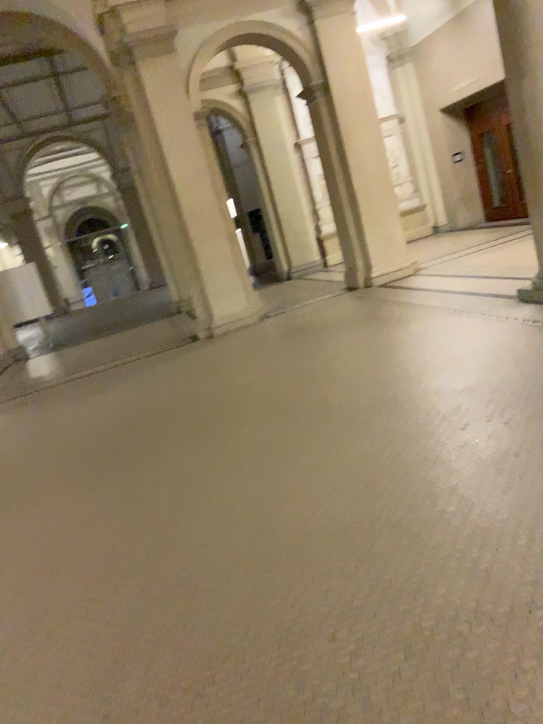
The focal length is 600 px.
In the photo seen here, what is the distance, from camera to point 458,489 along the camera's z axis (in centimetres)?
282

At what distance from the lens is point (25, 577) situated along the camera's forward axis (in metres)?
3.17

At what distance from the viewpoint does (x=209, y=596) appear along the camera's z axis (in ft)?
8.26

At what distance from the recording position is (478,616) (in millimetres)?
1988

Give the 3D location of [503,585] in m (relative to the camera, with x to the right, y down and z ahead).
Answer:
(0.81, 0.81, 2.10)

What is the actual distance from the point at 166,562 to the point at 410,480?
4.14 feet

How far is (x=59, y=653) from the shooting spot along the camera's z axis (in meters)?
2.43

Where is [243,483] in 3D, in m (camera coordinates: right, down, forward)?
(-0.16, 0.76, 3.54)

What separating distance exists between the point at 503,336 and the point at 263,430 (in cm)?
213

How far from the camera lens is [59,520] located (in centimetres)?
379

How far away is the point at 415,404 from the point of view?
13.3 feet

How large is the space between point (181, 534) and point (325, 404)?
174cm

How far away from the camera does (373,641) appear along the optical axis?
2006 millimetres

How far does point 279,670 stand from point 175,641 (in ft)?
1.64

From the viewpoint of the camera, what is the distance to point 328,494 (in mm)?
3115

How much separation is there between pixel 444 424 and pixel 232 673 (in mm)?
2062

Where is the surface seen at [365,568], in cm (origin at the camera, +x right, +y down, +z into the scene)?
(38, 86, 241)
